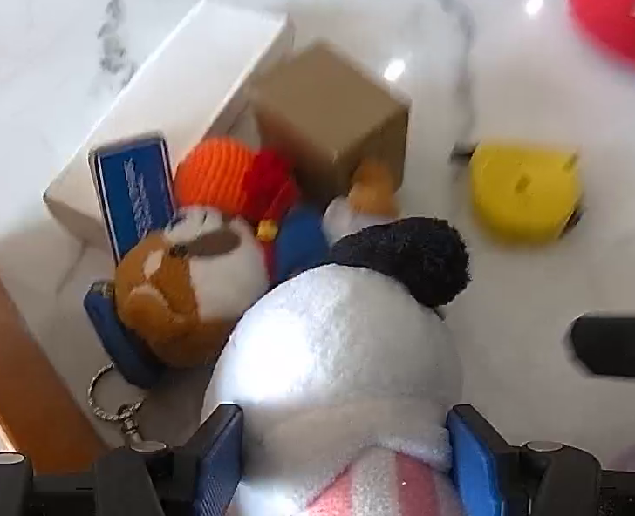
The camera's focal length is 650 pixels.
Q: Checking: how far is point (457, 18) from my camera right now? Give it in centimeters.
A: 38.6 cm
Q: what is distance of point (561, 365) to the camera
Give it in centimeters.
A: 27.3 cm
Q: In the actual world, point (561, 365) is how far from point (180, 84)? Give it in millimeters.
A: 234 mm
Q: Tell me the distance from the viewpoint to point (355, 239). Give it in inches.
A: 7.0 in
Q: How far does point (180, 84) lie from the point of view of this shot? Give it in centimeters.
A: 32.8 cm
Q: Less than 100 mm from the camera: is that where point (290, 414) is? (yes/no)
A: no
